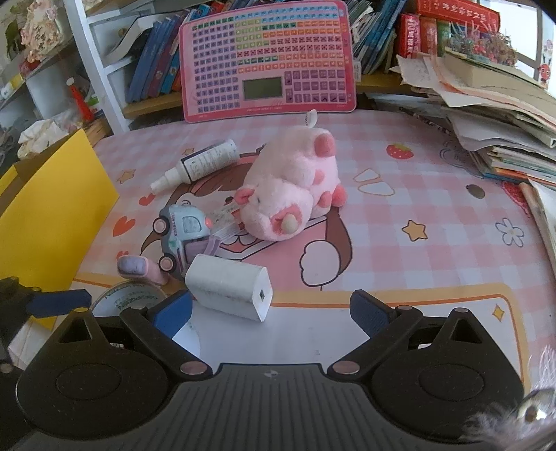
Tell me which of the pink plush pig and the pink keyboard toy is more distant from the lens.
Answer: pink keyboard toy
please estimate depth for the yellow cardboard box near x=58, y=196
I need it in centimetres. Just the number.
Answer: 21.8
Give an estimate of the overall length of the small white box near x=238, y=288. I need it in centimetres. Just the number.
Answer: 6.3
